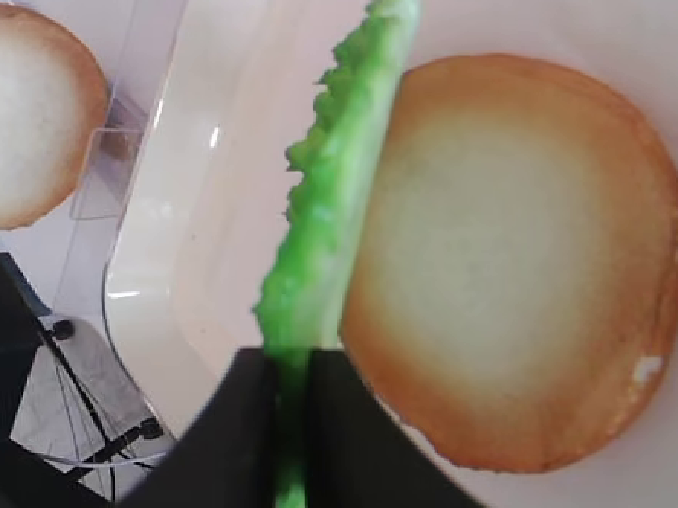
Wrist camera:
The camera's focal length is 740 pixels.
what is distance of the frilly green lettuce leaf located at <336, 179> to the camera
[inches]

It's 4.5 in away.

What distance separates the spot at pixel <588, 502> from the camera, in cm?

About 18.1 cm.

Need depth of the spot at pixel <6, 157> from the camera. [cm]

Roughly 28.5 cm.

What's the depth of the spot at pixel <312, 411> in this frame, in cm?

The spot at pixel <312, 411> sits about 10.1 cm away.

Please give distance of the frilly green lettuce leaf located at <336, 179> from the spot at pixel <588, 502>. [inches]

roughly 4.4 in

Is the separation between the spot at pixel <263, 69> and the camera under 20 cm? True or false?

false

